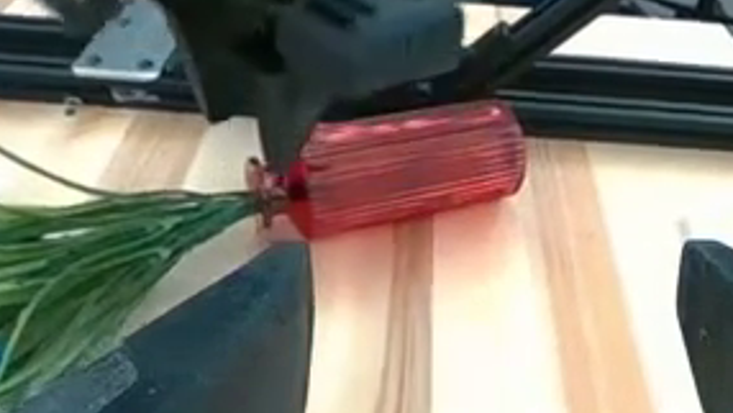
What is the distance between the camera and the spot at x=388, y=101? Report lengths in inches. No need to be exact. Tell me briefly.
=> Relative to the camera, the spot at x=388, y=101 sits at a depth of 19 in.
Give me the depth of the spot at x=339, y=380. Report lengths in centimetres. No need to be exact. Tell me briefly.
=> The spot at x=339, y=380 appears at a camera distance of 34 cm.
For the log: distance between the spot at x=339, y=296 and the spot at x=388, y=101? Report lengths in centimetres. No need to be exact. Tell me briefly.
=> A string stretched from the spot at x=339, y=296 to the spot at x=388, y=101 would measure 15 cm.
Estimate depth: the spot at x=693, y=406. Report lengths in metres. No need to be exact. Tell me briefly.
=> The distance from the camera to the spot at x=693, y=406 is 0.34 m.
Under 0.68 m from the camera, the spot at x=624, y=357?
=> Yes
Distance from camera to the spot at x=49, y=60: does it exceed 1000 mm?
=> No
